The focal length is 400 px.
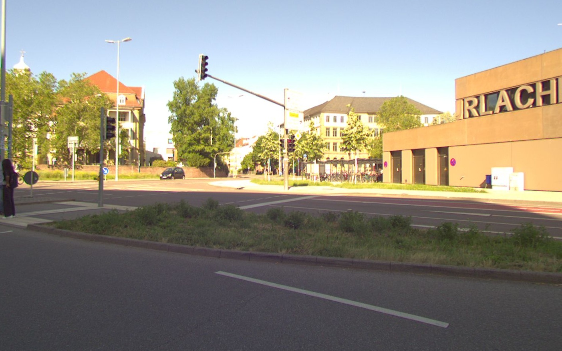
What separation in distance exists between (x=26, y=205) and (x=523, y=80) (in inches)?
1038

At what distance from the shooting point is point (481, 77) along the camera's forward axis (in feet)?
88.5

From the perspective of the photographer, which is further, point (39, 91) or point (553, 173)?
point (39, 91)

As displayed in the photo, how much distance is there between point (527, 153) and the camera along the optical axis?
24133 mm

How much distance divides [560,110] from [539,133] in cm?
166

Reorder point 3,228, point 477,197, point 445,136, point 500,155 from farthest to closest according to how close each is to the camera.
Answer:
1. point 445,136
2. point 500,155
3. point 477,197
4. point 3,228

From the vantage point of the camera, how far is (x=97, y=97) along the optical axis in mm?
70526

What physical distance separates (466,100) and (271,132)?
18189mm

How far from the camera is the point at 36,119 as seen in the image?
74.9 metres

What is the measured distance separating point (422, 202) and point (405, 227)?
302 inches

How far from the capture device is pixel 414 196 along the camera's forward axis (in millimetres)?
19869

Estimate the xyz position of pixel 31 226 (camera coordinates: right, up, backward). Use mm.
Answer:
(-5673, -1129, -8762)

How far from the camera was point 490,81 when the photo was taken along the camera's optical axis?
86.4 feet

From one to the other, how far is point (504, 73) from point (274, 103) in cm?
1434

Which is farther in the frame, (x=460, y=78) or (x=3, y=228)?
(x=460, y=78)

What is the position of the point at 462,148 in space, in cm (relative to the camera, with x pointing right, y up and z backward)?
(1255, 185, -2866)

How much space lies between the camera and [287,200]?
16856 millimetres

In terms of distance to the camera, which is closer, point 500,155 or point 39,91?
point 500,155

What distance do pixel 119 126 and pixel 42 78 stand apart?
15.9 meters

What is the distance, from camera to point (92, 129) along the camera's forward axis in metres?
75.8

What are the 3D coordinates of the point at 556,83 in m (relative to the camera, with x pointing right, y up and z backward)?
(14.79, 4.85, -22.47)

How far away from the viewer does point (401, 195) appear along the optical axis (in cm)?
2028

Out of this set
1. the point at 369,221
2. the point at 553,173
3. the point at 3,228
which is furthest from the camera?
the point at 553,173
